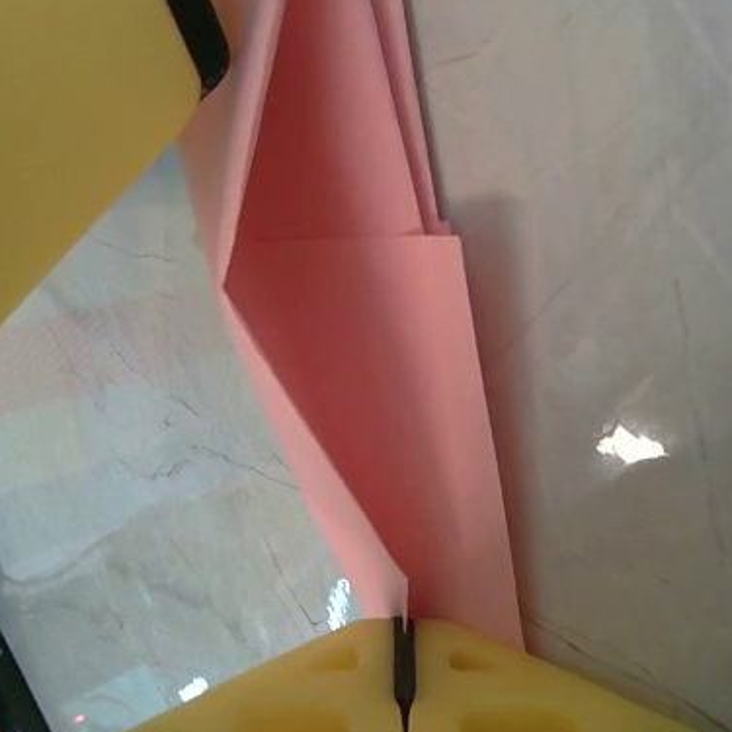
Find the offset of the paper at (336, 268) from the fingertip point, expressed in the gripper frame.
Left by 0.8 centimeters; up by 4.4 centimeters; forward by 1.7 centimeters.
